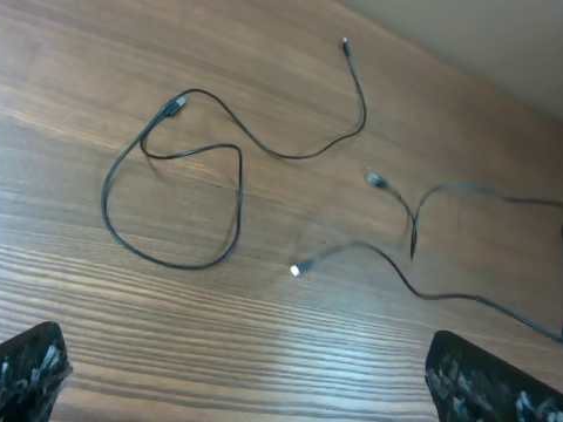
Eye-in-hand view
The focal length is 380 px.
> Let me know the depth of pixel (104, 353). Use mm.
About 346 mm.
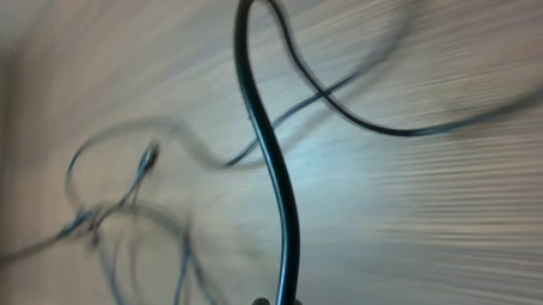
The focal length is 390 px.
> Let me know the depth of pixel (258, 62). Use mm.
About 296 mm.
